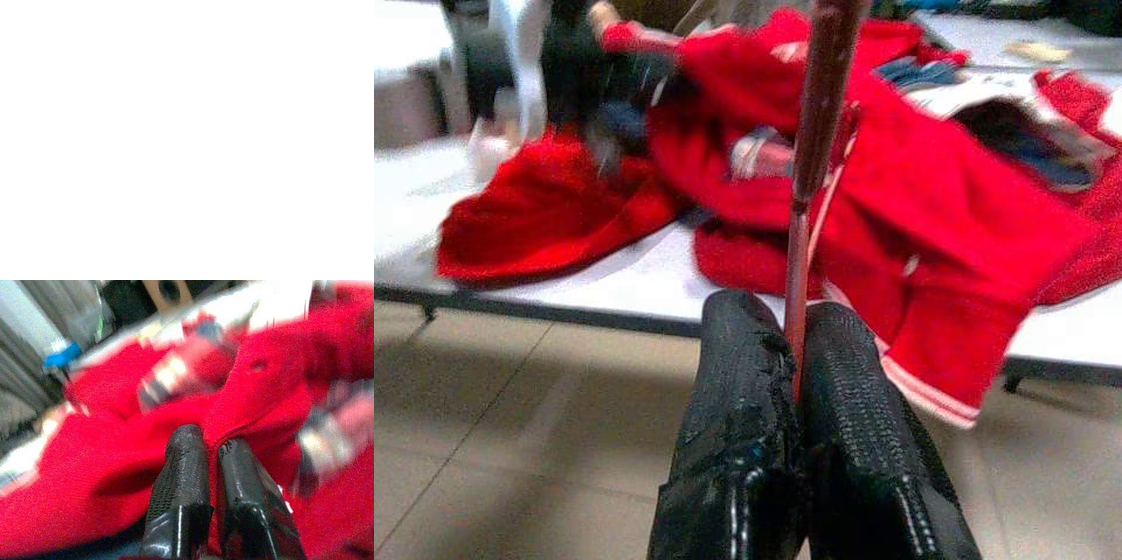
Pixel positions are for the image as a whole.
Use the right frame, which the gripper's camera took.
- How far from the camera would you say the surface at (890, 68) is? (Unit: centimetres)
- 42.1 cm
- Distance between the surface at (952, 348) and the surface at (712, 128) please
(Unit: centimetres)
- 20.5 cm
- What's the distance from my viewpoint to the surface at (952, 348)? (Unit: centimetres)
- 22.8 cm
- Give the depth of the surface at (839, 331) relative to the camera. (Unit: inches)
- 3.1 in
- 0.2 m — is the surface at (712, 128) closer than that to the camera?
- no
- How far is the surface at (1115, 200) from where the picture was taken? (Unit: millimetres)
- 302 mm
